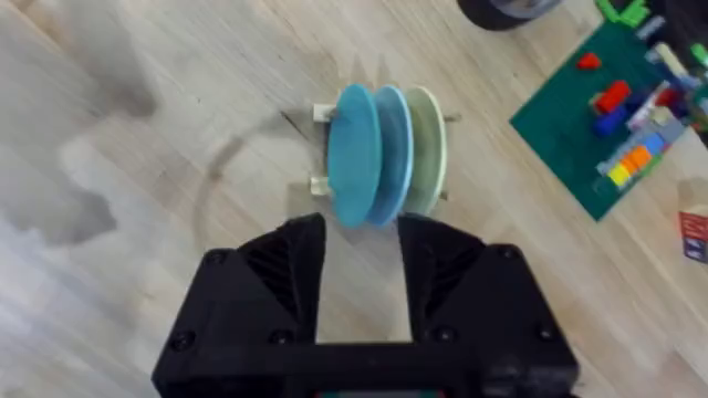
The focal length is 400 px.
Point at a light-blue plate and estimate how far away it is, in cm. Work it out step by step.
Position in the image: (392, 105)
Endpoints: (388, 224), (396, 88)
Size in the image = sqrt((396 - 388)^2 + (224 - 88)^2) = 136 px
Actual size: about 9.8 cm
Depth = focal length * actual size / size in the image = 400 * 9.8 / 136 = 28.8 cm
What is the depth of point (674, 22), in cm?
41.7
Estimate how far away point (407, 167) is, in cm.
27.2
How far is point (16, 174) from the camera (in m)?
0.342
